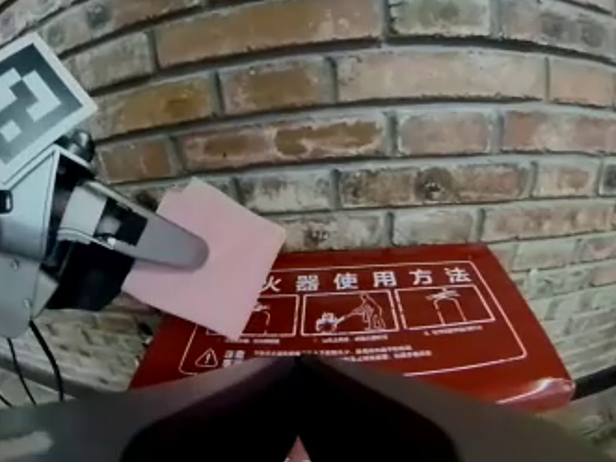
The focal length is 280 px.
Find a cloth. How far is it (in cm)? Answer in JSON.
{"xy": [218, 256], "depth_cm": 22.1}
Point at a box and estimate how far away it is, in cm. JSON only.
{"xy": [441, 315], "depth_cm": 22.8}
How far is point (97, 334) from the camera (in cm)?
50.0
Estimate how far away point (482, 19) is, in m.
0.220
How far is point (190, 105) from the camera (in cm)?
28.5
